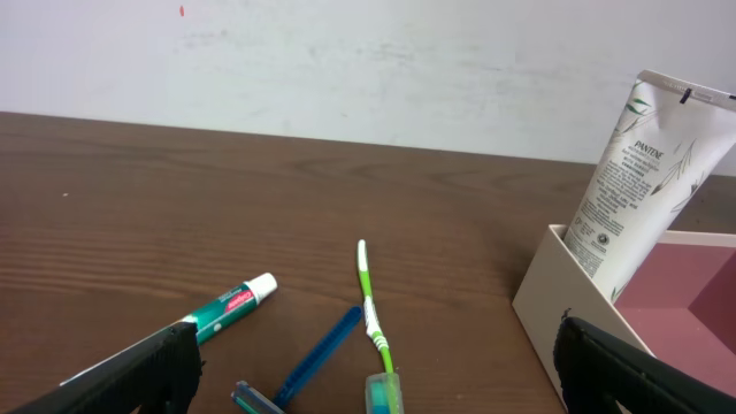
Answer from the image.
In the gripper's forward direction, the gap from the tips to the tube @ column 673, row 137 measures 14.2 centimeters.
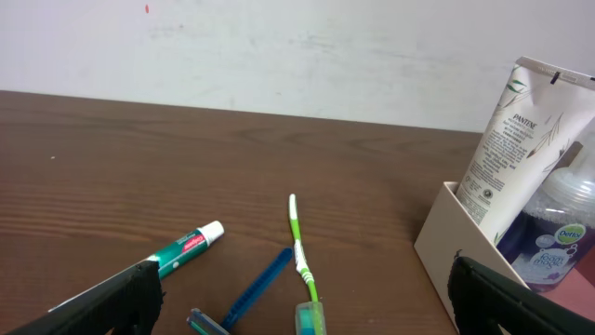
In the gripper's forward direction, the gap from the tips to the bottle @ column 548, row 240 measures 14.0 centimeters.
